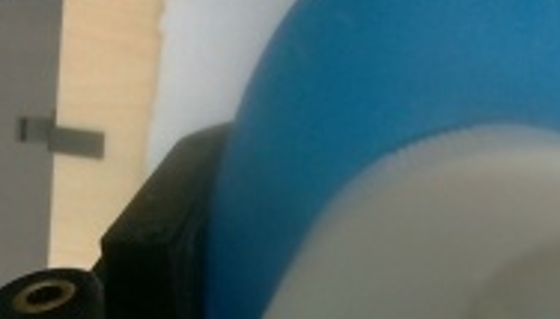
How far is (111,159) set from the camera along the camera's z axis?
52.7 cm

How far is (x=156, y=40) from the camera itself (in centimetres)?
50.2

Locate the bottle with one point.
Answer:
(475, 49)

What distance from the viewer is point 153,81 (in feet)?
1.67

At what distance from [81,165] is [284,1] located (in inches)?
8.19

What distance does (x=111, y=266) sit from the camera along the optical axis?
8.9cm

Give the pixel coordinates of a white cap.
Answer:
(546, 317)

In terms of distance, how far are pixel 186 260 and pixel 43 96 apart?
1.22 m

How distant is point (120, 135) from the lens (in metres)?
0.52

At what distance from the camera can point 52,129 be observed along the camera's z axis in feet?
1.75

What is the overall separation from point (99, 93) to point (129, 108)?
0.086 feet

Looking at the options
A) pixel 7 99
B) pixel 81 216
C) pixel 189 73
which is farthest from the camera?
pixel 7 99

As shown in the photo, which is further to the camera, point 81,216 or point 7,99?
point 7,99

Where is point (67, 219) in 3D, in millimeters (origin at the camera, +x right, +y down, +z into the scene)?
(-167, 47, 544)

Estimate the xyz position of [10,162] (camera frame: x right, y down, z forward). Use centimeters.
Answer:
(-49.2, 0.3, 126.5)

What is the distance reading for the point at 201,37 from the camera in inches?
19.11

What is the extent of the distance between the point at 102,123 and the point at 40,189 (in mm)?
801

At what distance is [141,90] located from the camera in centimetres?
51.2
